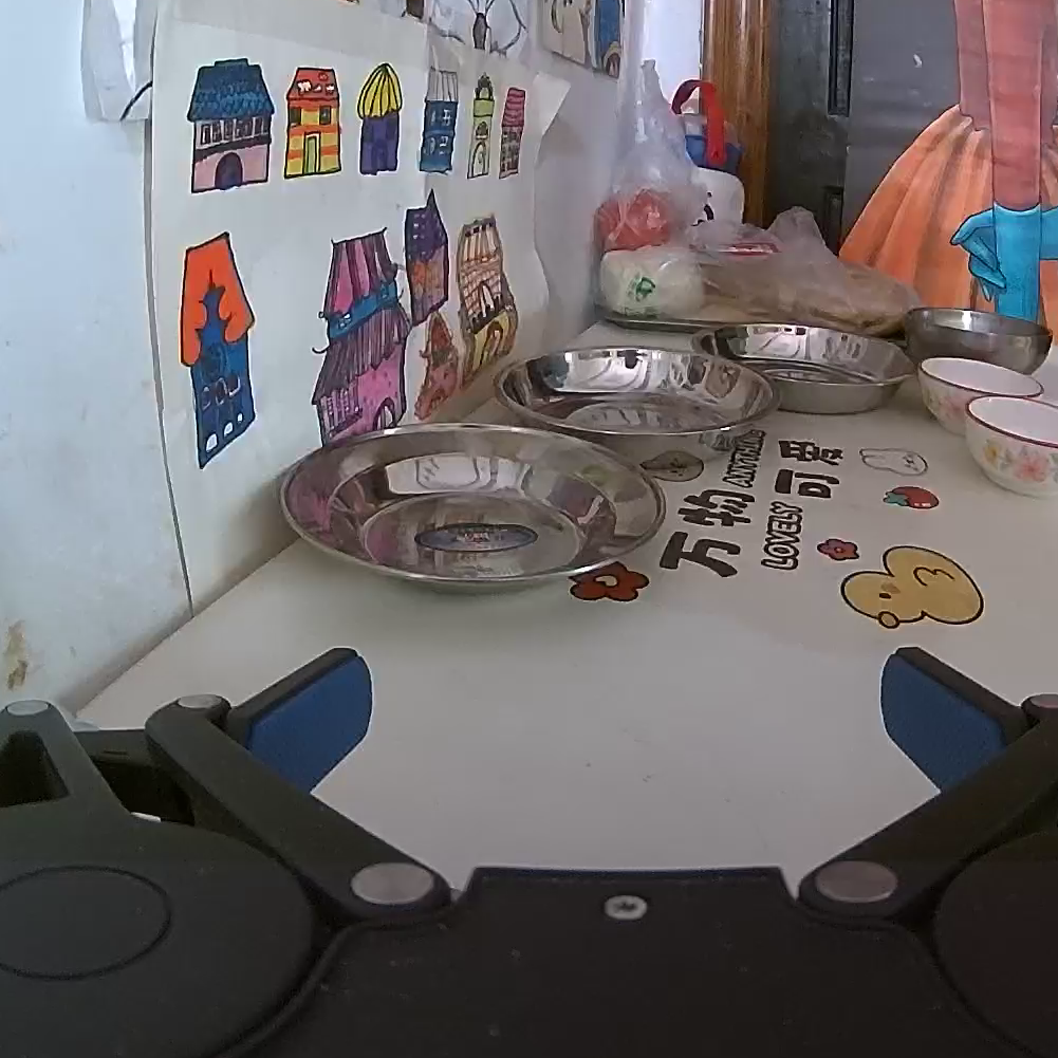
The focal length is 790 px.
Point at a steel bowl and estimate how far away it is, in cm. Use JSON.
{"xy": [485, 506], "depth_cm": 35.3}
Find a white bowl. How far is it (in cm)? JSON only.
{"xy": [1031, 445], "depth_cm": 37.6}
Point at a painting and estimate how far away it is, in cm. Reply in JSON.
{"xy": [215, 320], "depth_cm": 25.5}
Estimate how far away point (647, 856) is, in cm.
18.2
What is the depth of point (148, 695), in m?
0.208
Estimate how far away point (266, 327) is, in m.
0.286
